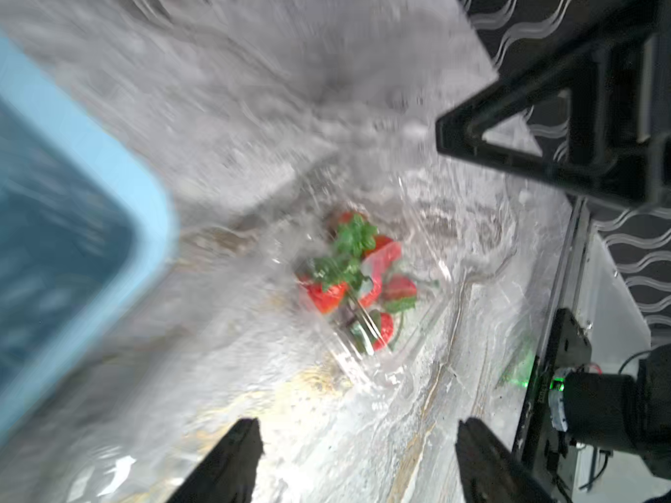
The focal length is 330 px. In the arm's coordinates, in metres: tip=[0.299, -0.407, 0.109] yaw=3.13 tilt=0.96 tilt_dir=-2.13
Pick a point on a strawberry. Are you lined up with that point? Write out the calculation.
Strawberry: at (400, 292)
Spot straight below the gripper: (254, 410)
Error right in the picture ~ 0.097 m
Error up in the picture ~ 0.067 m
Picture right, in the arm's axes = (cos(yaw), sin(yaw)) = (cos(3.13), sin(3.13)) = (-1.000, 0.012)
Picture up, in the arm's axes = (-sin(yaw), cos(yaw)) = (-0.012, -1.000)
Move = error right * picture right + error up * picture up = 0.097 * (-1.000, 0.012) + 0.067 * (-0.012, -1.000) = (-0.098, -0.066) m
New position = tip + move = (0.299, -0.407) + (-0.098, -0.066) = (0.201, -0.473) m
Distance to move = sqrt((-0.098)**2 + (-0.066)**2) = 0.118 m
Lined up (within 0.02 m)? 0.118 >= 0.02, so no
